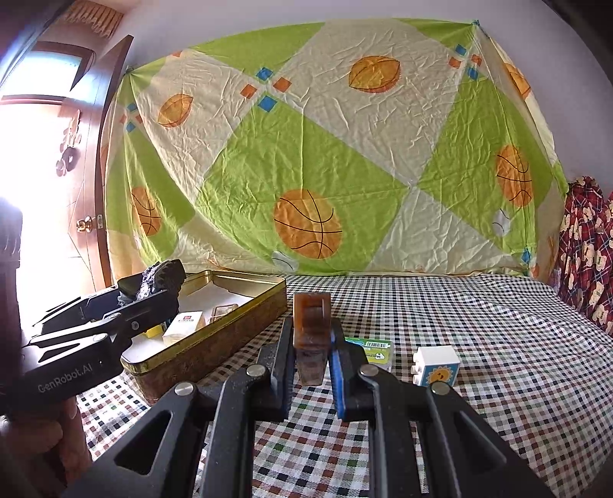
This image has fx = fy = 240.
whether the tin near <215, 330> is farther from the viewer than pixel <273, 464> yes
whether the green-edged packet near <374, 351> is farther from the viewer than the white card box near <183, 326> no
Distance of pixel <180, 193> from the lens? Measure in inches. Estimated at 22.9in.
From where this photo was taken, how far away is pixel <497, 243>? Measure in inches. 17.4in from the camera.
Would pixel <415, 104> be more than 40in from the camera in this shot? no
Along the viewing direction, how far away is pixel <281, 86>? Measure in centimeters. Looks like 45.6cm.
